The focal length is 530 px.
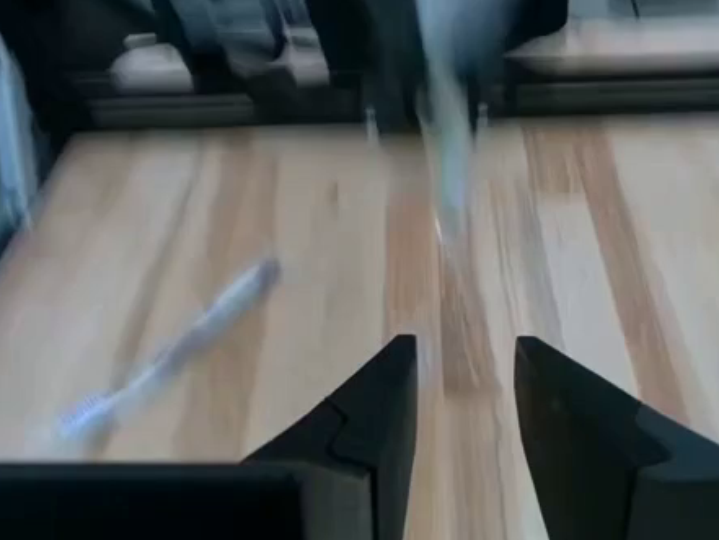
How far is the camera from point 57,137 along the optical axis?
56.3 cm

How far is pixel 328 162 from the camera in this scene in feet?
1.647

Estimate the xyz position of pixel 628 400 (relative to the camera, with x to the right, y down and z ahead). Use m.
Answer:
(0.038, 0.018, 0.071)

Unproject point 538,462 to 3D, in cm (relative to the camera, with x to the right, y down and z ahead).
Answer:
(3.0, 3.2, 8.6)

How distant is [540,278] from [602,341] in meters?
0.067

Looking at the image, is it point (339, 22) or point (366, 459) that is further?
point (339, 22)

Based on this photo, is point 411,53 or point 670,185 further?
point 670,185

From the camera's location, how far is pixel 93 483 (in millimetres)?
37

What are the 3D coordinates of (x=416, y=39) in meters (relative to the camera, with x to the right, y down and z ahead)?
(0.012, -0.048, 0.110)

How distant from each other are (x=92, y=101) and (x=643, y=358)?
563 millimetres

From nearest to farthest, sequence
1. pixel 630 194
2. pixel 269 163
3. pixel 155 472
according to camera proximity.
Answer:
pixel 155 472 < pixel 630 194 < pixel 269 163

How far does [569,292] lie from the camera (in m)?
0.386

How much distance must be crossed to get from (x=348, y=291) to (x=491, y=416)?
0.469 feet

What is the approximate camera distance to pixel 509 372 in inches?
13.98

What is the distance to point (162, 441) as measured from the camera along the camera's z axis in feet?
1.173

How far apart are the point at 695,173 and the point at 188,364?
449 millimetres

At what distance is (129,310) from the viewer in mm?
424

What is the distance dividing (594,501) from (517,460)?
0.278m

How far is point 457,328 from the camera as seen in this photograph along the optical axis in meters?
0.380

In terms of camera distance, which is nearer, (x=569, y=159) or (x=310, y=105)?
(x=569, y=159)

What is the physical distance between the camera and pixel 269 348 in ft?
1.279

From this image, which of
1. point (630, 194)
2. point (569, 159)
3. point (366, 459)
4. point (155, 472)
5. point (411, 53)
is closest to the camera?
point (155, 472)
